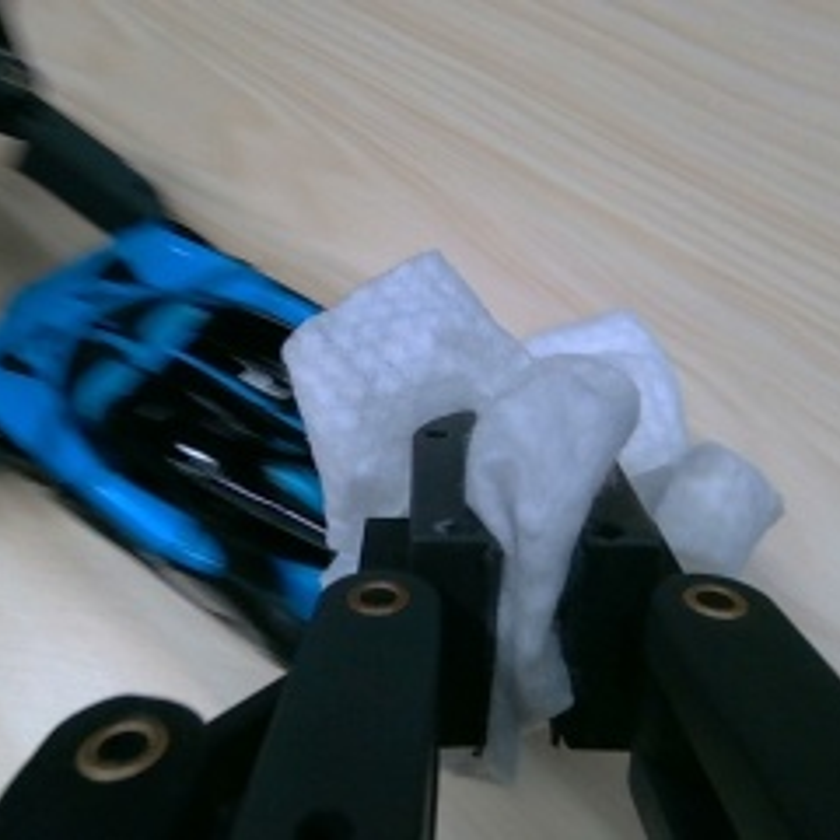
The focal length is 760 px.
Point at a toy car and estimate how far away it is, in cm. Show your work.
Pixel: (124, 376)
Edges: (108, 534), (272, 282)
Span in the image = sqrt((272 - 108)^2 + (534 - 282)^2) = 301 px
Physical span: about 6.3 cm
Distance = focal length * physical span / span in the image = 760 * 6.3 / 301 = 15.9 cm
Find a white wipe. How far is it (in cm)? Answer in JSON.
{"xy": [404, 358], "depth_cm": 8.6}
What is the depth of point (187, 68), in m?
0.257
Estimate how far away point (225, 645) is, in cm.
15.2
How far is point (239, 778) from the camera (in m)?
0.060
